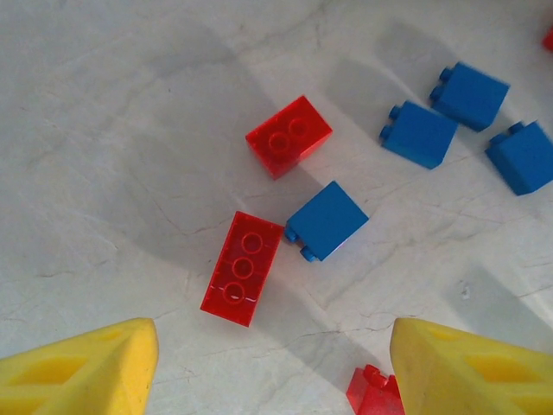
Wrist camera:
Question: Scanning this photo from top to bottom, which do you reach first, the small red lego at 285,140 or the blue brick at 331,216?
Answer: the small red lego

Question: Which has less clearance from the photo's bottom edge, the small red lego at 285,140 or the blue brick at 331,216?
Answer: the blue brick

